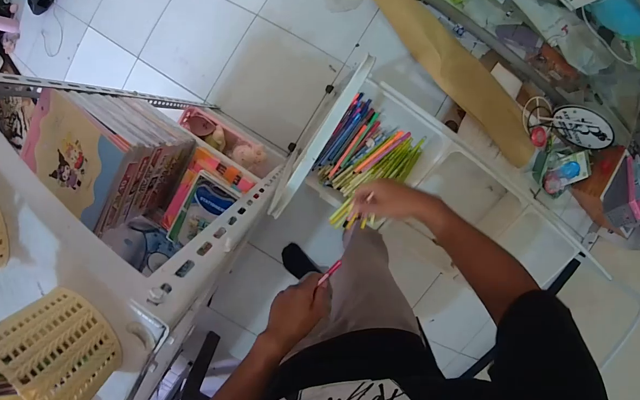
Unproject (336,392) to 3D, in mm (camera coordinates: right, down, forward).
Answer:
(20, 216, 328)

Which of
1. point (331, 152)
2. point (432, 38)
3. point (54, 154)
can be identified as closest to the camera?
point (54, 154)

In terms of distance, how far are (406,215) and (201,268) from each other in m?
0.36

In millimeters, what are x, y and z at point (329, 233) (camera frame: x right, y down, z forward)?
(42, 149, 1471)

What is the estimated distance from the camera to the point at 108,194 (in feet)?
1.35

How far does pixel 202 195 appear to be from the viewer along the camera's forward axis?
52.5cm

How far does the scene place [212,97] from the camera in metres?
1.19

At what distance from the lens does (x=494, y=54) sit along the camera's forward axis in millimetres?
1083

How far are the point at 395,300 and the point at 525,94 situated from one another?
97.4cm

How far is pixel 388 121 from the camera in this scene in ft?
2.56

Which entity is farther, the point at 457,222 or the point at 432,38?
the point at 432,38

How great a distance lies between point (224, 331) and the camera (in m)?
1.48

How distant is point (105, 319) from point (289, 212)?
1.25 meters

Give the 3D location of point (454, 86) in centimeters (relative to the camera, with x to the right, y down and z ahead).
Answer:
(47.3, -38.1, 104.7)

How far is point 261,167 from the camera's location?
0.98 metres

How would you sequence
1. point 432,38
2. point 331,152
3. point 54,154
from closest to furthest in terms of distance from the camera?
point 54,154
point 331,152
point 432,38

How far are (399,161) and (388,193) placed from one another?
266 millimetres

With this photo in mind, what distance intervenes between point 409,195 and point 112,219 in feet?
1.60

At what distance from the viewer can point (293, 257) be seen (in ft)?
4.34

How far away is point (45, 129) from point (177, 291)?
0.39 metres

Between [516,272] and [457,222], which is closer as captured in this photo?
[516,272]

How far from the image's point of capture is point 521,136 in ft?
3.58
